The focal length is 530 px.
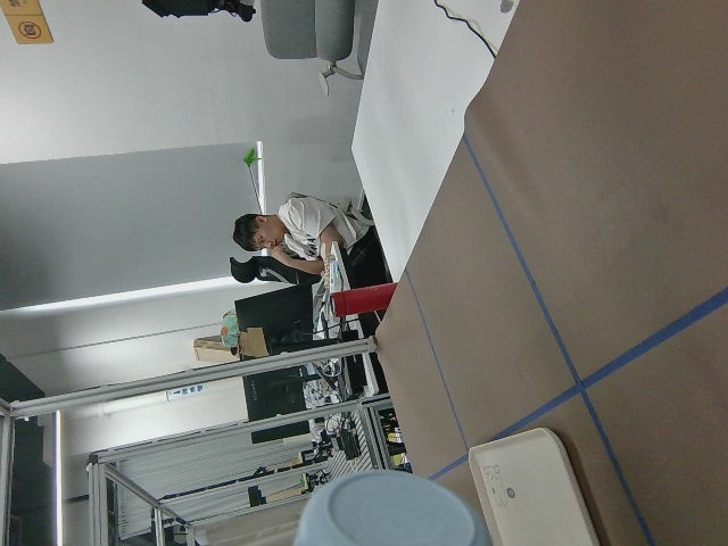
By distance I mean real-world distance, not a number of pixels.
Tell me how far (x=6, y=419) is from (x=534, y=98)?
129.0cm

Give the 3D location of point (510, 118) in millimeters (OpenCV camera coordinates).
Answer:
(183, -193, 666)

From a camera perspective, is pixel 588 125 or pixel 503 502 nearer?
pixel 588 125

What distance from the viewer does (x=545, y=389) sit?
2.239ft

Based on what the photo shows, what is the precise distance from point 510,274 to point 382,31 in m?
0.893

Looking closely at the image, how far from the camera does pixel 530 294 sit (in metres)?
0.681

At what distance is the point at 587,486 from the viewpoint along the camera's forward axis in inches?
24.59

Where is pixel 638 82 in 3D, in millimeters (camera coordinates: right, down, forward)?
(242, -167, 464)

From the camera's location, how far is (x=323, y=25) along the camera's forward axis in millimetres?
2486

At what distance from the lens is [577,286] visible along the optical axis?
0.590 metres

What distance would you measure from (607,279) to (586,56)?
224 millimetres

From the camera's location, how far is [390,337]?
131.4cm

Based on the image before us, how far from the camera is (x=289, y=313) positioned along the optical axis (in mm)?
2236

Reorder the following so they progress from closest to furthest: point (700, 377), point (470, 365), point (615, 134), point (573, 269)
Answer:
point (700, 377), point (615, 134), point (573, 269), point (470, 365)

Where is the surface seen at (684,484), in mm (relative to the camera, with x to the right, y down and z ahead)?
(294, 196, 483)

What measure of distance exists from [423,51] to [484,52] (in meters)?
0.262

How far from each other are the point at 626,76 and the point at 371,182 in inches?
46.67

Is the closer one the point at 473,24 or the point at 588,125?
the point at 588,125

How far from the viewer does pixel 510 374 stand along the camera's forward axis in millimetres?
766

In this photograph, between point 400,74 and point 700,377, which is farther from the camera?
point 400,74

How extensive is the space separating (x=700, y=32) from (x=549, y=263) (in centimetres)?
29.0

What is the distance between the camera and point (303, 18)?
2.476 metres

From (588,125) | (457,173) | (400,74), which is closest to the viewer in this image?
(588,125)
